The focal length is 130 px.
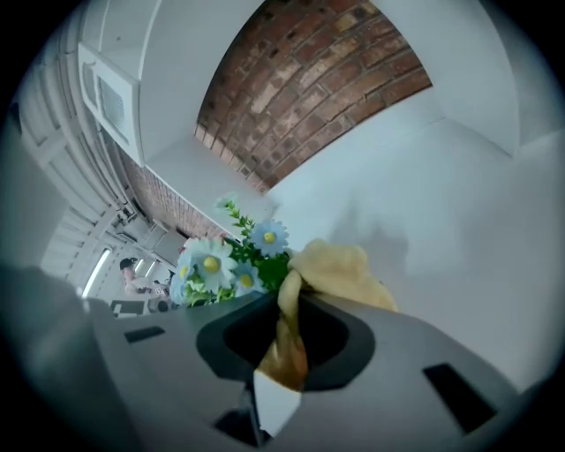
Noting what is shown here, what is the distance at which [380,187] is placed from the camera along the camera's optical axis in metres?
0.220

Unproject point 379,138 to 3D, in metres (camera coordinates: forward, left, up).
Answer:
(0.279, -0.251, 0.233)

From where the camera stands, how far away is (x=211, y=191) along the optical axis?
1.481 feet

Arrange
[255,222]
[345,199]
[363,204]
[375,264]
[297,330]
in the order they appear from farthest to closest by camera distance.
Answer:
1. [255,222]
2. [345,199]
3. [363,204]
4. [375,264]
5. [297,330]

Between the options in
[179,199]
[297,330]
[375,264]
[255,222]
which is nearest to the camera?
[297,330]

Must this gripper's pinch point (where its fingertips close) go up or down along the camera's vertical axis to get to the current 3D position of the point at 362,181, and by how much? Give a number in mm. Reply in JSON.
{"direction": "up", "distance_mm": 151}

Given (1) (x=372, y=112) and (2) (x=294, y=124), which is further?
(2) (x=294, y=124)

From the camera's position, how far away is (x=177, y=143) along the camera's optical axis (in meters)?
0.387

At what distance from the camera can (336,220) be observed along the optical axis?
0.864ft

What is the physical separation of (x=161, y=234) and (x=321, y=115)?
324.3 cm

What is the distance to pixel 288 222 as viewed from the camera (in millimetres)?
431

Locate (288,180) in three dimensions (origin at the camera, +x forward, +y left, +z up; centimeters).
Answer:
(49.9, -0.8, 16.9)

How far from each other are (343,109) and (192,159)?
55.5 centimetres

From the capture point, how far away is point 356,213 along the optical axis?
0.767 ft

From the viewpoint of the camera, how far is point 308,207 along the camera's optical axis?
0.388 meters

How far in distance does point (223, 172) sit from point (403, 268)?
61.1 centimetres

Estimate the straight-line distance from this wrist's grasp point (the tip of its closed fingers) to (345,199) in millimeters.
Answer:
250

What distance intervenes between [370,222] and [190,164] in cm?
58.7

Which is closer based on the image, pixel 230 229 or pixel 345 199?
pixel 345 199

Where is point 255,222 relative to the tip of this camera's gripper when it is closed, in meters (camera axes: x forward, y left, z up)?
(0.441, 0.121, 0.063)

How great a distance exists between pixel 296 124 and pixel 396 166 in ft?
1.122

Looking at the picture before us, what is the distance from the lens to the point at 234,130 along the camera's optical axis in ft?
1.515

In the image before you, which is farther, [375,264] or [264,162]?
[264,162]

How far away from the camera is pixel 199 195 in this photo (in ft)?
1.367

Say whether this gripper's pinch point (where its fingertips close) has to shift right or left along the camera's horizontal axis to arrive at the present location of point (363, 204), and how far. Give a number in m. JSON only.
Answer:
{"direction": "right", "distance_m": 0.154}

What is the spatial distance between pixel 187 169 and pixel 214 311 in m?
0.530

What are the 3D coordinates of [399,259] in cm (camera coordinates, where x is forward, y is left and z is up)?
(13.1, -13.8, -4.3)
